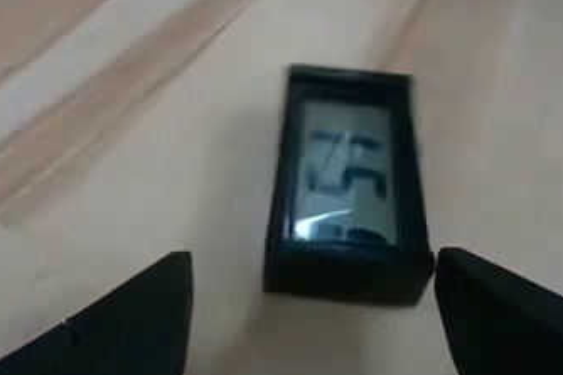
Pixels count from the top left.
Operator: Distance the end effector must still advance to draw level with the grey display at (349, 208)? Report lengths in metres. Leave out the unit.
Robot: 0.014
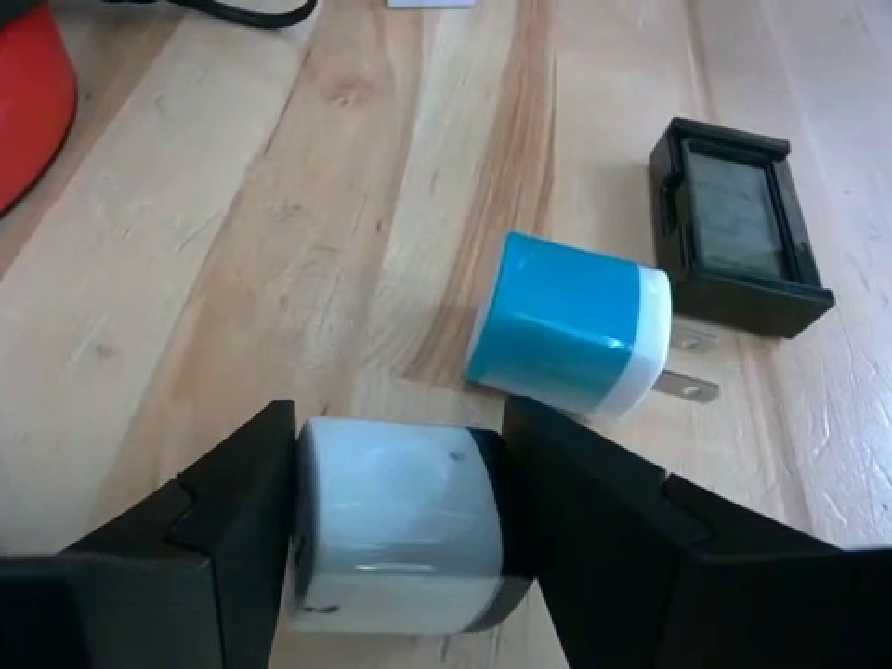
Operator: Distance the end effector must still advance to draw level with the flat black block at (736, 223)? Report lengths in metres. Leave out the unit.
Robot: 0.062
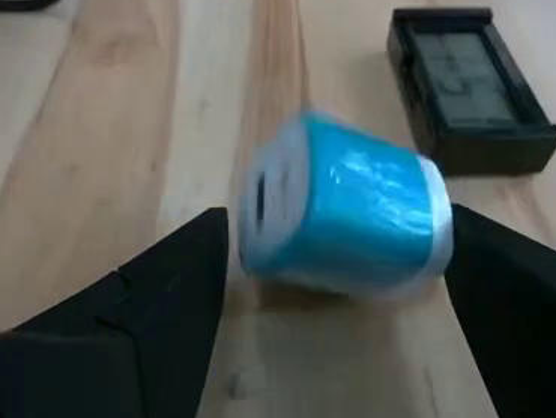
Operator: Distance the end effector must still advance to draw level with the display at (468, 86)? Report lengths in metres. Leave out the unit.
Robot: 0.046
